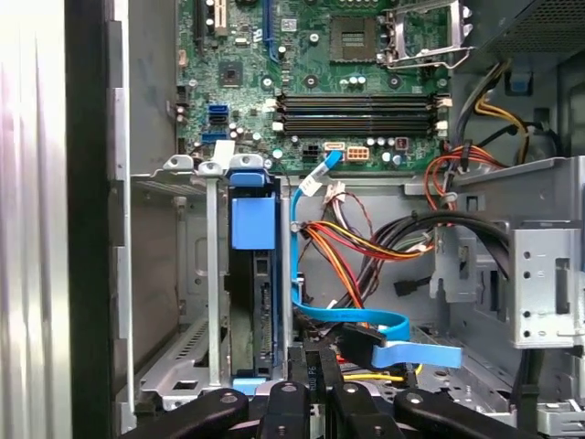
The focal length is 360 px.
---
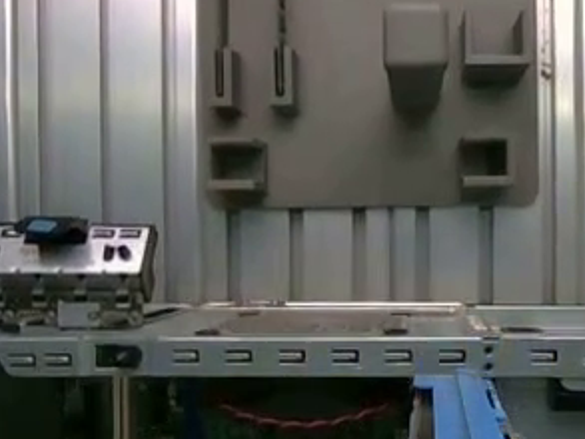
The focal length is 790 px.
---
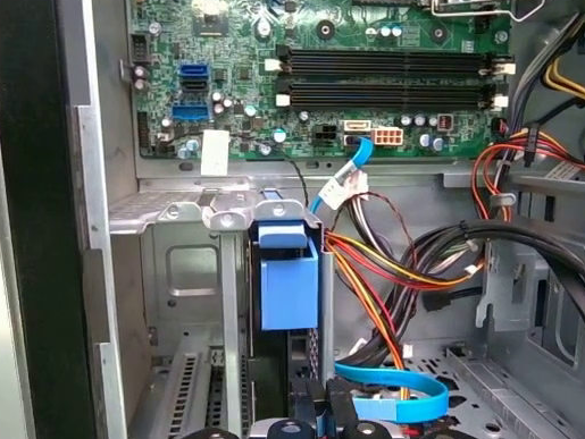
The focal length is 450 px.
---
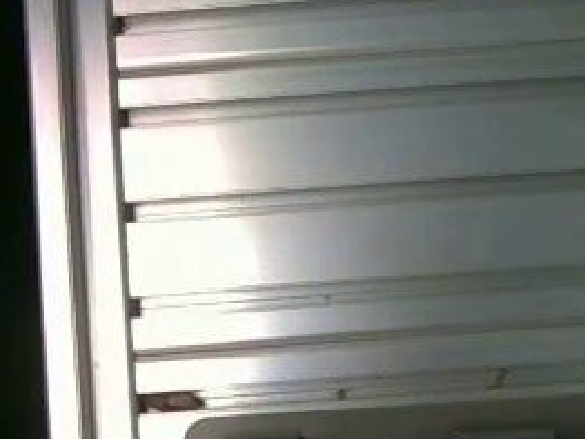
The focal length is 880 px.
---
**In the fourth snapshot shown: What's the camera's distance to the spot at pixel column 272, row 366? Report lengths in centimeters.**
36.3

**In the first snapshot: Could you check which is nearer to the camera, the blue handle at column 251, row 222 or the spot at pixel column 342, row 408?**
spot at pixel column 342, row 408

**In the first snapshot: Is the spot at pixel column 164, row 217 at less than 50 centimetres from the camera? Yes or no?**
yes

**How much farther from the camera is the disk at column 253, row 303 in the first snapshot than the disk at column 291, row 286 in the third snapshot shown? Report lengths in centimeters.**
2.6

